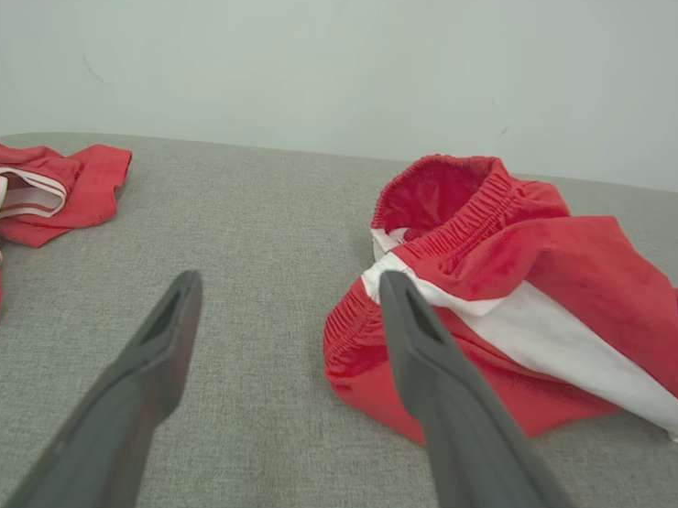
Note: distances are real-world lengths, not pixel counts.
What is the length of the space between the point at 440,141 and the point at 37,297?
0.56 metres

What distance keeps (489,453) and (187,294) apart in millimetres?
62

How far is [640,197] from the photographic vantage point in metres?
0.48

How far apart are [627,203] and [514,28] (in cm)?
27.1

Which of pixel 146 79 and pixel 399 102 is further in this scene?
pixel 399 102

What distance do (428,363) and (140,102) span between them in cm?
59.0

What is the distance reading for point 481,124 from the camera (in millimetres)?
650

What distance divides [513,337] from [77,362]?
0.20 meters

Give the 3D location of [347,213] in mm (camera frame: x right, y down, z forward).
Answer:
(6, -31, 343)

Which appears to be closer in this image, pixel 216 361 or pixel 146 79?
pixel 216 361

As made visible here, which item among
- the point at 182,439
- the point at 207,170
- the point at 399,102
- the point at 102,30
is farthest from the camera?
the point at 399,102

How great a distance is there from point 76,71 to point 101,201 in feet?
1.15

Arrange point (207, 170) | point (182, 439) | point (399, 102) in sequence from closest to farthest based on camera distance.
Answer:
1. point (182, 439)
2. point (207, 170)
3. point (399, 102)

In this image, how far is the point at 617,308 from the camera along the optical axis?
8.26 inches

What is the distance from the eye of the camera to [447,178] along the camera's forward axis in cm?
26.5

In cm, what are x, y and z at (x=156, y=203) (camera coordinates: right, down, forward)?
(-13.3, -3.7, 31.5)

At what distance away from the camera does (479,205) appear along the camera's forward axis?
0.22 m

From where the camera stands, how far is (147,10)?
49.7 cm

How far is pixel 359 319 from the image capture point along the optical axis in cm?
19.5

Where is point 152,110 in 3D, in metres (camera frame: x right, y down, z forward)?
(-0.245, -0.190, 0.563)

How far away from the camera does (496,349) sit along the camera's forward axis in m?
0.22

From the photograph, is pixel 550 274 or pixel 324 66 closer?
pixel 550 274

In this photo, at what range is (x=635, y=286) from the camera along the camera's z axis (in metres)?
0.21
